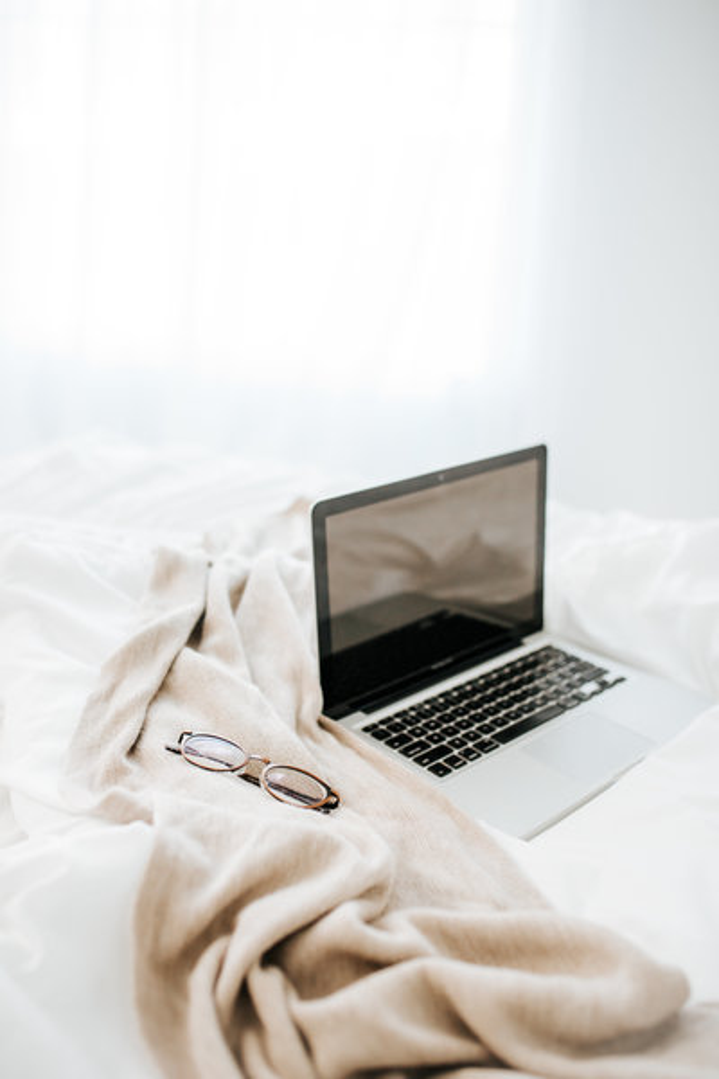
size check: the laptop screen @ (x=428, y=576) or the laptop @ (x=475, y=648), which wins?
The laptop
Give the true size of the eyeglasses along its longest axis.
0.14 meters
Straight-line distance, the laptop @ (x=475, y=648) to the eyeglasses @ (x=268, y=775)?
0.36 meters
When you look at this picture and think about how far things are from the camera, which would you say is nearer, the eyeglasses or the laptop screen @ (x=428, y=576)?
The eyeglasses
